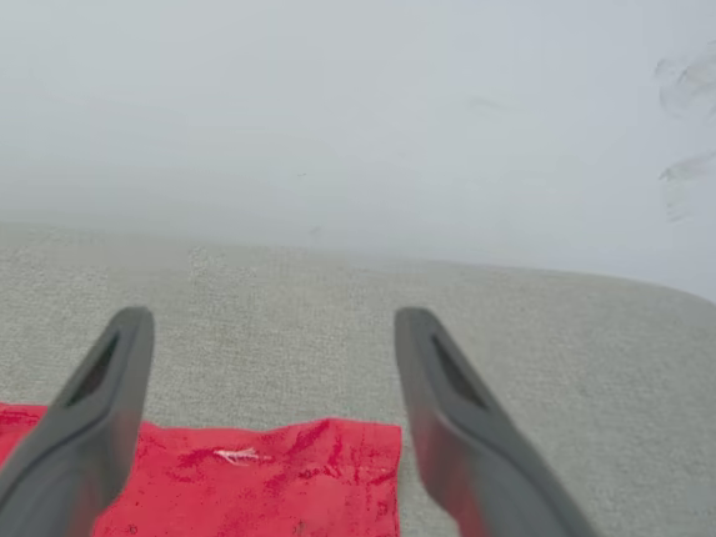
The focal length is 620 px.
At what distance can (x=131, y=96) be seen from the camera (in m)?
0.59

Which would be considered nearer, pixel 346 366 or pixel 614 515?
pixel 614 515

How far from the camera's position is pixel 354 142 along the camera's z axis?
2.011 feet

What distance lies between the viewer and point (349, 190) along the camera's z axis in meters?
0.64

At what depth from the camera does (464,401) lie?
8.7cm

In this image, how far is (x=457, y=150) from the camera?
2.030ft

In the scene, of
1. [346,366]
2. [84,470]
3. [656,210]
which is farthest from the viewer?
[656,210]

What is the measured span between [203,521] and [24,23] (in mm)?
516

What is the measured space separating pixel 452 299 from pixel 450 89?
0.783 feet

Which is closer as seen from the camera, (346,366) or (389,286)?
(346,366)

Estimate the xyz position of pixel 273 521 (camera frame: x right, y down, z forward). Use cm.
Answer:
(-3.6, 10.9, 25.9)

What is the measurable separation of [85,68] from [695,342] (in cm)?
55.9

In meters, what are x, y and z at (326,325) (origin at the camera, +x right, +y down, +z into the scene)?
(-0.020, 0.036, 0.388)

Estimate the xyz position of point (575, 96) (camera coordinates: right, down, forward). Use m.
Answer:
(0.193, -0.154, 0.592)

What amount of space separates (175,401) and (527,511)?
269 mm

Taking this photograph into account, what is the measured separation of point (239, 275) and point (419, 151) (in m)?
0.27

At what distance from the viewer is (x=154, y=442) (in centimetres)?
28.0

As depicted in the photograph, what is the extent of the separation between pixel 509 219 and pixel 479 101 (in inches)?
5.07

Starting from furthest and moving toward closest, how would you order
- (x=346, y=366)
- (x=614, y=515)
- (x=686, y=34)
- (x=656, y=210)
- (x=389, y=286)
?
(x=656, y=210), (x=686, y=34), (x=389, y=286), (x=346, y=366), (x=614, y=515)

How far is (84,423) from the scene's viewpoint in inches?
2.93

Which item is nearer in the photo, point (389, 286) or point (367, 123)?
point (389, 286)

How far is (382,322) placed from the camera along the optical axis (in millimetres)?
400

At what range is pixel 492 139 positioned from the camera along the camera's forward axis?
2.012 ft
